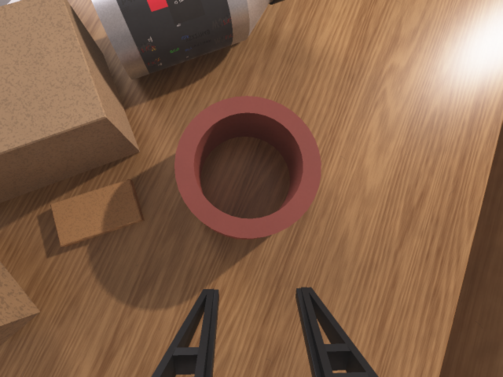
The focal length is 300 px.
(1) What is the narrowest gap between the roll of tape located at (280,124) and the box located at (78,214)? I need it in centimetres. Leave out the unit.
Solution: 4
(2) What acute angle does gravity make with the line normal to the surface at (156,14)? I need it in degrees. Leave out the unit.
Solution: 36
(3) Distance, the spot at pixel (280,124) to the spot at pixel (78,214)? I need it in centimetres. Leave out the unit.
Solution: 17
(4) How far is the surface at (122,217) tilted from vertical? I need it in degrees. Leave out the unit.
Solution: 90
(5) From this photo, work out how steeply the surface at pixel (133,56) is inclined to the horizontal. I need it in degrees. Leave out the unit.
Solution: 69
